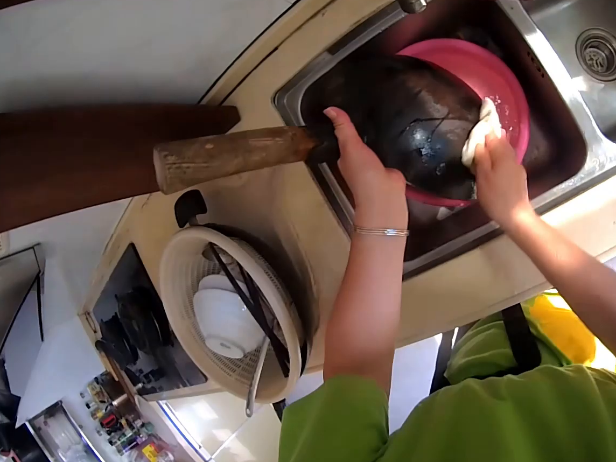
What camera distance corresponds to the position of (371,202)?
12.76 inches

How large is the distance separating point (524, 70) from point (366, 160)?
343 mm

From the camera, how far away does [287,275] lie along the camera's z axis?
1.835ft

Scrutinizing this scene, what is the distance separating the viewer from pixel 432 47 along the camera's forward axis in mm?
465

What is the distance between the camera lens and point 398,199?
333 millimetres

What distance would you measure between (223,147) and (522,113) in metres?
0.454

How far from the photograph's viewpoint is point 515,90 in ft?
1.372

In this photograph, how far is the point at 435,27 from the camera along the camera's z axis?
0.474 metres

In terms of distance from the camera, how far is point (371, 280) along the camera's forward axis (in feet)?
1.076

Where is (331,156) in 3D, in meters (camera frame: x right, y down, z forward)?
(0.023, -0.076, 0.337)

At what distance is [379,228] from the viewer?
326mm

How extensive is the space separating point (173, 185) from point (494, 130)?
0.360 m

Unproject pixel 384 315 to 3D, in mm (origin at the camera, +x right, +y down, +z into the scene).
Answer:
(77, 88, 328)

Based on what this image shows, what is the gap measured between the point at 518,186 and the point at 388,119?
0.165m

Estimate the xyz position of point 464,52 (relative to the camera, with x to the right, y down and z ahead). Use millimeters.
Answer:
(244, -300, 447)

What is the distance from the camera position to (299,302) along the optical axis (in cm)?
56.4
